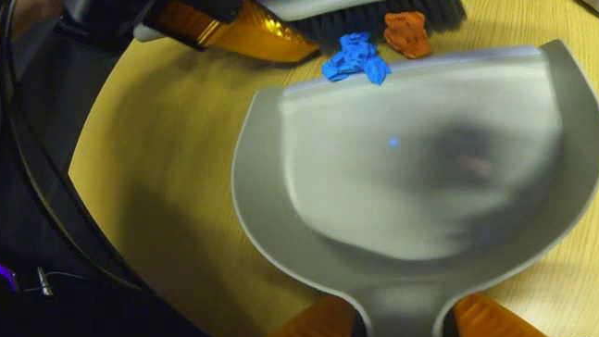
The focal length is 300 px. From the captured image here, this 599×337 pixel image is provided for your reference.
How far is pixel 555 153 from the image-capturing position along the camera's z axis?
0.362 feet

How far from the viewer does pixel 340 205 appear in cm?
17.6

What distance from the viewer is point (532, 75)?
0.12m

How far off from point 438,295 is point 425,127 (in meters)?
0.11

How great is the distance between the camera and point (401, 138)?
16.7cm

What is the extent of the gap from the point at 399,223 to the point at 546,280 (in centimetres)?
9.6

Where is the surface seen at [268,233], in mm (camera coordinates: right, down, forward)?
(-18, 39, 158)

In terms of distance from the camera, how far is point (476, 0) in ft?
0.59

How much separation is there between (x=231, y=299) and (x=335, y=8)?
25.8cm

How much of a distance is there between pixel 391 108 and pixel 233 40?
12.6 cm

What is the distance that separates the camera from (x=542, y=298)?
0.11 meters

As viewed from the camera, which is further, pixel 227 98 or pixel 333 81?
pixel 227 98

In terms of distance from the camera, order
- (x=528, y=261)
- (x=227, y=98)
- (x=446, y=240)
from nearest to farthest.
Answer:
(x=528, y=261) < (x=446, y=240) < (x=227, y=98)

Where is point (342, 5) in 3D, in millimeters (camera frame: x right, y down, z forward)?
(19, -119, 165)

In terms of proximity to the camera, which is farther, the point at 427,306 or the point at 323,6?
the point at 323,6

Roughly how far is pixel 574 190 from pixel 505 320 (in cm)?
7.3

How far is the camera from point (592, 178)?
7.7 cm

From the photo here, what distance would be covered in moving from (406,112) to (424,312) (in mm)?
128

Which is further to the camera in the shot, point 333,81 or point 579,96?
point 333,81

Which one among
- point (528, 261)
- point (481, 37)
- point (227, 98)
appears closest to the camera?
point (528, 261)

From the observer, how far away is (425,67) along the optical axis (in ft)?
0.53

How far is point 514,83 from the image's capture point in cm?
13.1

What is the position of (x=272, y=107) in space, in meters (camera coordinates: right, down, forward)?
(-0.021, -0.048, 0.211)
